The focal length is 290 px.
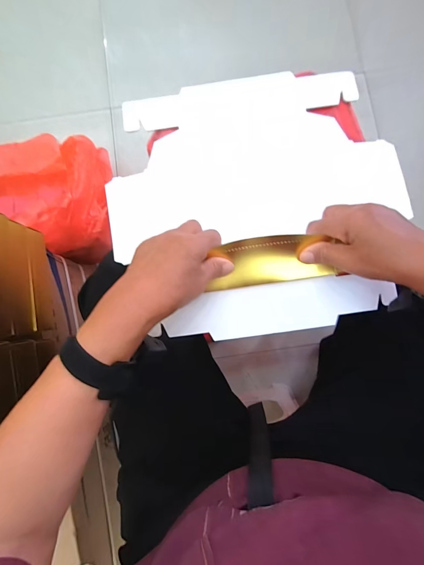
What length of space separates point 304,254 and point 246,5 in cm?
104.2

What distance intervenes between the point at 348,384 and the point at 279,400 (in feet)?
0.894

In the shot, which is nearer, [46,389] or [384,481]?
[46,389]

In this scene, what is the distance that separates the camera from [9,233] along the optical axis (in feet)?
1.419

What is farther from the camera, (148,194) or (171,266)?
(148,194)

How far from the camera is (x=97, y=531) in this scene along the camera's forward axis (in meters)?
0.518

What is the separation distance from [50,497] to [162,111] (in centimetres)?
43.9

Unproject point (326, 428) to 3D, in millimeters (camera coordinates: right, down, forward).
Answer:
(183, 233, 459)

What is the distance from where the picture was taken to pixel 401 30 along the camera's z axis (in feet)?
3.414

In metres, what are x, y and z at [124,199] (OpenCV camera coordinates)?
(-0.117, -0.111, 0.394)

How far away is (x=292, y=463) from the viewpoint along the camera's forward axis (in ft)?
1.038

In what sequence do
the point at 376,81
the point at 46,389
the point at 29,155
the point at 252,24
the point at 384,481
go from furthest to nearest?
the point at 376,81, the point at 252,24, the point at 29,155, the point at 384,481, the point at 46,389

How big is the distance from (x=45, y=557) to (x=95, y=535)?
34.9cm

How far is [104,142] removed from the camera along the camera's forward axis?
885 mm

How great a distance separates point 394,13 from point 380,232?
1267mm

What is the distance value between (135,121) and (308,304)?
331mm

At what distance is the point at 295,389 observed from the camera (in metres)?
0.776

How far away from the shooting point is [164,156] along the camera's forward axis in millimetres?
389

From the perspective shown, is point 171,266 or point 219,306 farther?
point 219,306

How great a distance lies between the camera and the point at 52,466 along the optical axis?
233 mm

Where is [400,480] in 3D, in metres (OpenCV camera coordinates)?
(0.265, 0.278, 0.402)

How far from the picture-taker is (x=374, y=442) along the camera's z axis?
42.8 cm

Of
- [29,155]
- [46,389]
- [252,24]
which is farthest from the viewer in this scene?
[252,24]
